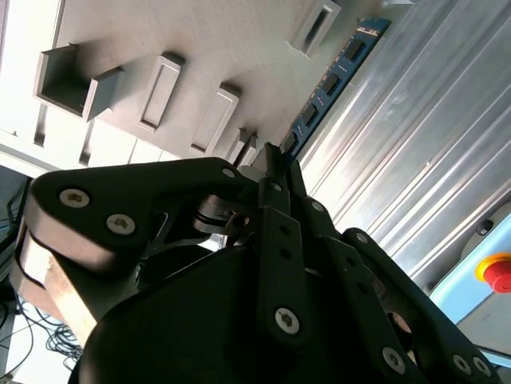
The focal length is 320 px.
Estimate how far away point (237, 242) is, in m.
0.11
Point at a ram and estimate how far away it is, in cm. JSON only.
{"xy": [335, 76], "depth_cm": 15.2}
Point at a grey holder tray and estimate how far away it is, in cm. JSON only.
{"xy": [200, 33], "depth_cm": 22.5}
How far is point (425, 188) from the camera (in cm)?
29.6
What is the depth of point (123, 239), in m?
0.07
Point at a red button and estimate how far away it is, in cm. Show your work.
Pixel: (499, 273)
Edges: (492, 254), (492, 290)
Size in the image = 290 - 254 = 36 px
Physical size ≈ 3.1 cm
Distance from the camera = focal length × physical size / size in the image = 320 × 3.1 / 36 = 27.6 cm
